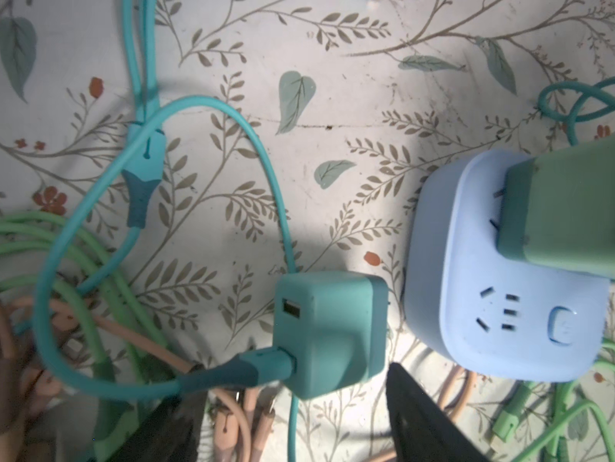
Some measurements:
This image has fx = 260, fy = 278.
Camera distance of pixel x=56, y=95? 0.106 metres
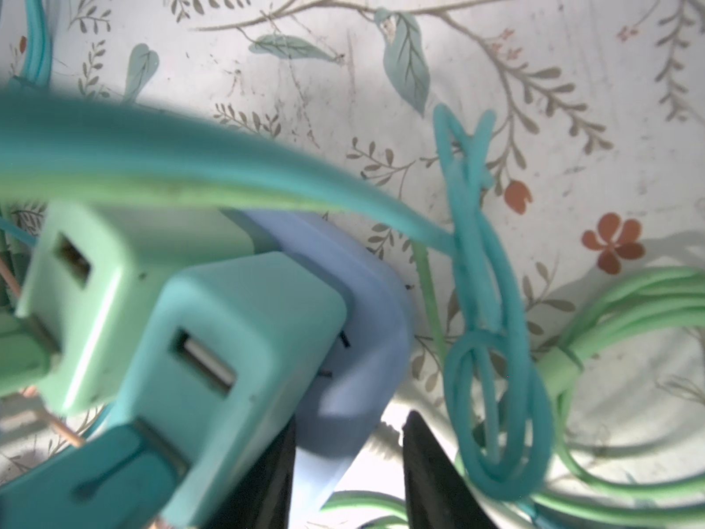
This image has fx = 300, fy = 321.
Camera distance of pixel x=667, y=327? 0.087 metres
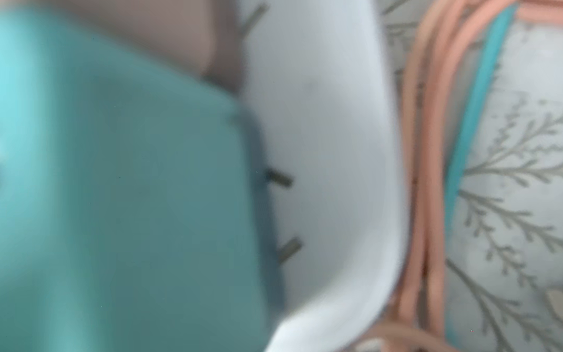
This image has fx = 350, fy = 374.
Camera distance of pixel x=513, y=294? 0.079 metres
